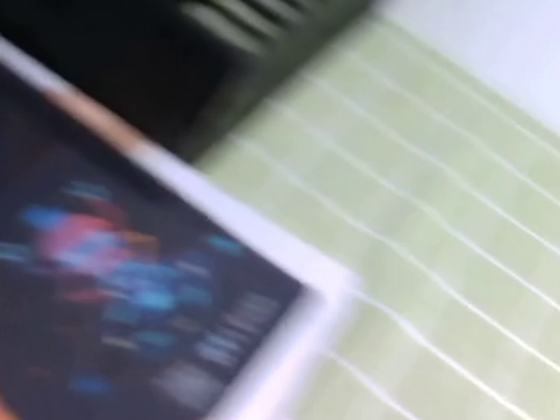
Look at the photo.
### Find the depth of pixel [377, 243].
(1) 10.1 centimeters
(2) 22.0 centimeters
(3) 48.0 centimeters
3

### Find the depth of pixel [462, 358].
(1) 45.4 centimeters
(2) 110.5 centimeters
(3) 70.9 centimeters
1

### Find the depth of pixel [68, 139].
(1) 22.0 centimeters
(2) 58.9 centimeters
(3) 36.0 centimeters
(4) 96.2 centimeters
3

### Find the depth of pixel [435, 166].
(1) 164.4 centimeters
(2) 94.4 centimeters
(3) 286.2 centimeters
(4) 54.2 centimeters
4

### Find the depth of pixel [404, 90].
(1) 32.8 centimeters
(2) 57.5 centimeters
2

